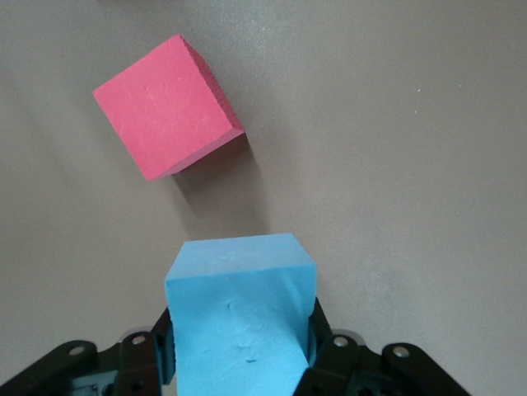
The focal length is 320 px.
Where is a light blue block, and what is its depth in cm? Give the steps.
Pixel: (240, 293)
Endpoints: (170, 314), (310, 314)
Span in the image = 310 - 170 = 140 px
Physical span: about 5.6 cm
Depth = focal length * physical span / span in the image = 320 * 5.6 / 140 = 12.8 cm
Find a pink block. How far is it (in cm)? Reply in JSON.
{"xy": [167, 107], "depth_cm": 18.3}
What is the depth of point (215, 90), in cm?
19.7
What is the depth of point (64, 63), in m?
0.239
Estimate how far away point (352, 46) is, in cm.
22.6
